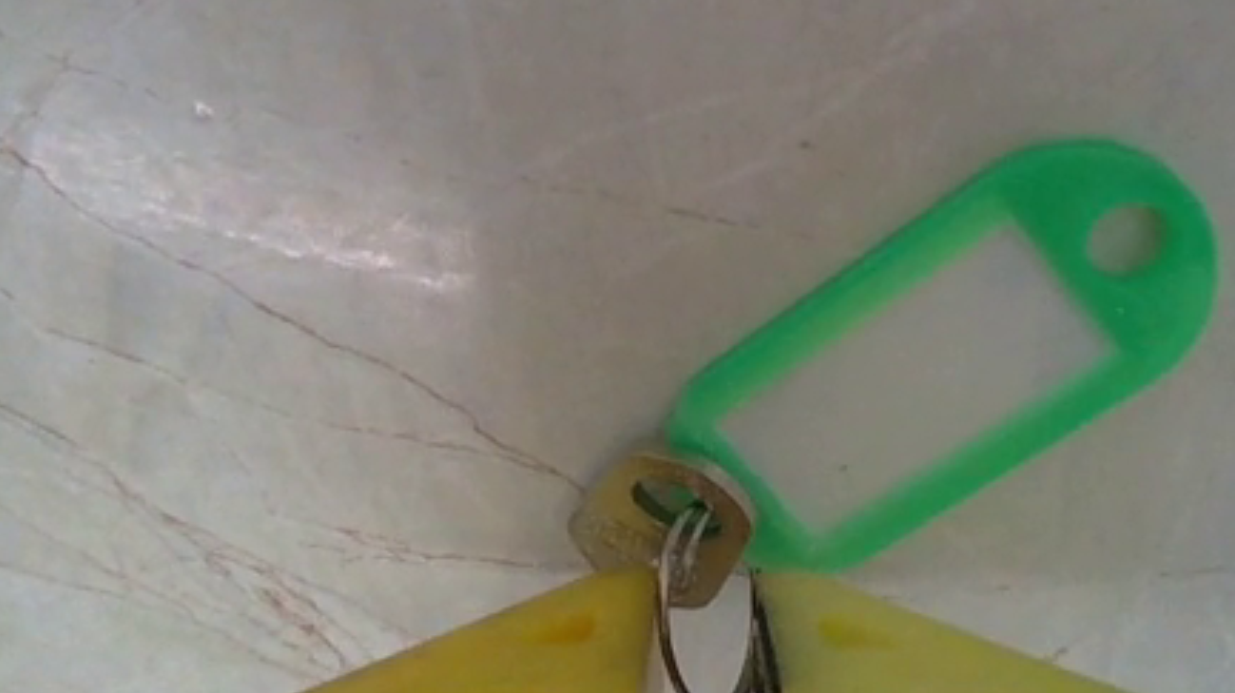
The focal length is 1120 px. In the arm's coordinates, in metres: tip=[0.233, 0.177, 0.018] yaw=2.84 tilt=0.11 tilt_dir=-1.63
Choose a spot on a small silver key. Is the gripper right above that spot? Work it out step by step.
Small silver key: pixel (626, 517)
Where the gripper would land: (710, 575)
Error right in the image: about -0.007 m
Error up in the image: about 0.005 m
Image right, in the arm's axes = (cos(yaw), sin(yaw)) = (cos(2.84), sin(2.84)) = (-0.955, 0.297)
Image up, in the arm's axes = (-sin(yaw), cos(yaw)) = (-0.297, -0.955)
Move = error right * image right + error up * image up = -0.007 * (-0.955, 0.297) + 0.005 * (-0.297, -0.955) = (0.005, -0.007) m
Goal = tip + move = (0.233, 0.177) + (0.005, -0.007) = (0.238, 0.170) m
Length of the move = sqrt(0.005^2 + (-0.007)^2) = 0.009 m
Lined up (within 0.02 m)? 0.009 < 0.02, so yes
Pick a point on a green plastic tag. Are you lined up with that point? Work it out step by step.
Green plastic tag: pixel (1036, 203)
Where the gripper would land: (710, 575)
Error right in the image: about 0.026 m
Error up in the image: about 0.035 m
Image right, in the arm's axes = (cos(yaw), sin(yaw)) = (cos(2.84), sin(2.84)) = (-0.955, 0.297)
Image up, in the arm's axes = (-sin(yaw), cos(yaw)) = (-0.297, -0.955)
Move = error right * image right + error up * image up = 0.026 * (-0.955, 0.297) + 0.035 * (-0.297, -0.955) = (-0.035, -0.026) m
Goal = tip + move = (0.233, 0.177) + (-0.035, -0.026) = (0.198, 0.151) m
Length of the move = sqrt((-0.035)^2 + (-0.026)^2) = 0.044 m
Lined up (within 0.02 m)? 0.044 >= 0.02, so no
